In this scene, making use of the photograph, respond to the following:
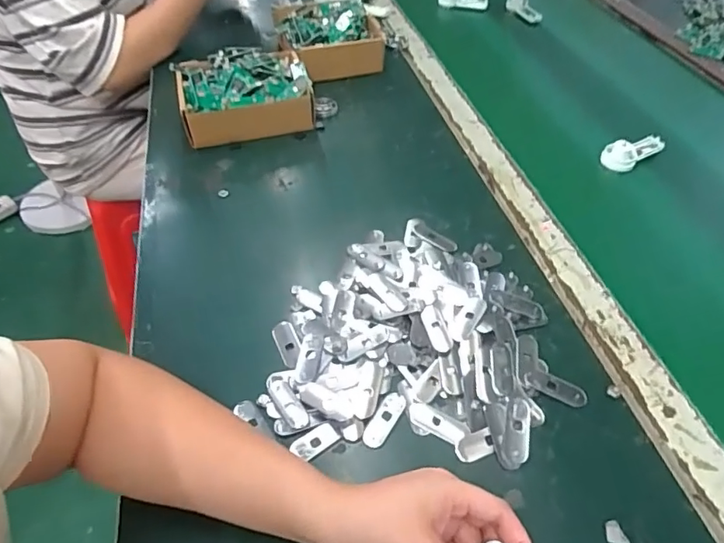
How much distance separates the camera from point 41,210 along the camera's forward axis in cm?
150.5

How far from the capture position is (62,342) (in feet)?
1.228

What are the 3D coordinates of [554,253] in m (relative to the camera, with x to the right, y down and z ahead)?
(0.198, -0.018, 0.532)

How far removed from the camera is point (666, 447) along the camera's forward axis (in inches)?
15.55

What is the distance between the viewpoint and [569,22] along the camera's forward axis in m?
1.025

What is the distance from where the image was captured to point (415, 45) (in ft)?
2.786

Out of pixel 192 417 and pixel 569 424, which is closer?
pixel 192 417

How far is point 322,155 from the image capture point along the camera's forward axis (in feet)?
2.151

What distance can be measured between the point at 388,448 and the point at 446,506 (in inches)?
3.60

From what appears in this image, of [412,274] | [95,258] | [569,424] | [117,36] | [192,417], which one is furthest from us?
[95,258]

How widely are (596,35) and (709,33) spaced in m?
0.182

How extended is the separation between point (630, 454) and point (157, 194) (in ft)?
1.759

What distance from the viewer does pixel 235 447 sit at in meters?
0.351

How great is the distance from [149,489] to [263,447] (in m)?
0.080

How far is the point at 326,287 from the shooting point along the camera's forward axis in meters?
0.506

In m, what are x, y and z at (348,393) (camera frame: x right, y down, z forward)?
(-0.011, 0.100, 0.426)

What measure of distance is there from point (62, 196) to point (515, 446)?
153.6cm

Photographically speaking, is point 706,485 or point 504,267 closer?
point 706,485

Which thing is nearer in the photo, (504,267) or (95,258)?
(504,267)

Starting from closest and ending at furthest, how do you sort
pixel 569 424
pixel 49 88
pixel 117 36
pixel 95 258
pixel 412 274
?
1. pixel 569 424
2. pixel 412 274
3. pixel 117 36
4. pixel 49 88
5. pixel 95 258

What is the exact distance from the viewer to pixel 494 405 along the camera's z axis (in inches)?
16.39

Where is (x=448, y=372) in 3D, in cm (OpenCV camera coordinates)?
(7.3, 8.5, 43.5)

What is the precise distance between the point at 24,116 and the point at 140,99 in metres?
0.186
